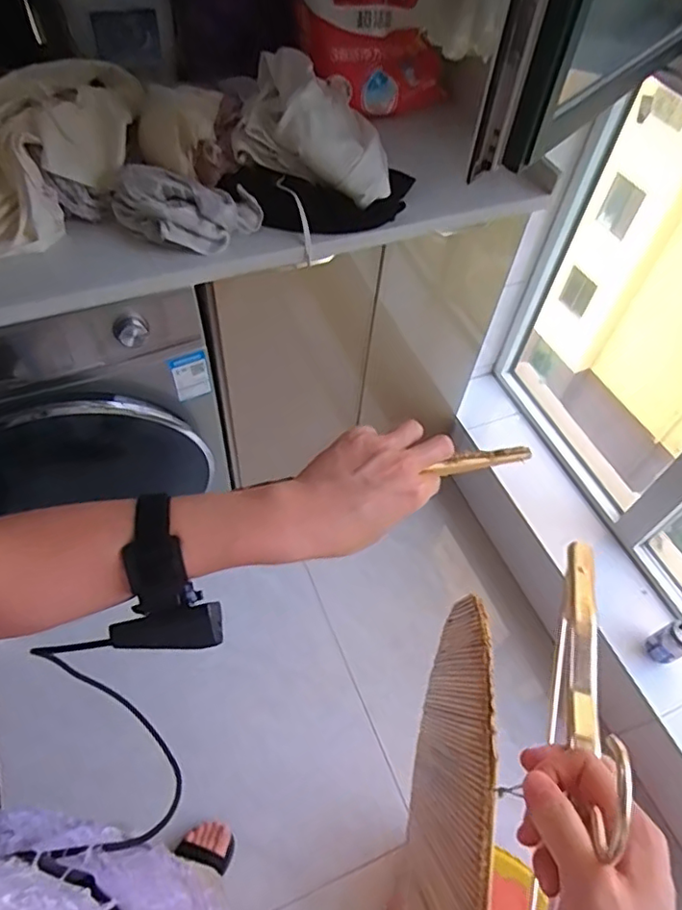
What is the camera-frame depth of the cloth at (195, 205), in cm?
87.5
